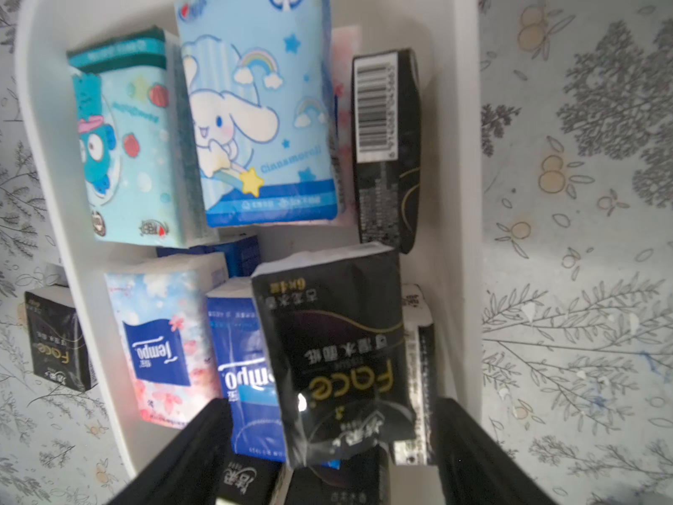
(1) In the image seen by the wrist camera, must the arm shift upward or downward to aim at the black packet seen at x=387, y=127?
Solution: Up.
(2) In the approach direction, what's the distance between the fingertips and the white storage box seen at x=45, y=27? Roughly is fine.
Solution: Approximately 6 cm.
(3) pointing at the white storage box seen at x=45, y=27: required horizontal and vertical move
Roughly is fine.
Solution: Left: 11 cm, up: 11 cm.
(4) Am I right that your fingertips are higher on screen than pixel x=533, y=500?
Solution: Yes.
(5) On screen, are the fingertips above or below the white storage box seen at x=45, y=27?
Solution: Below.
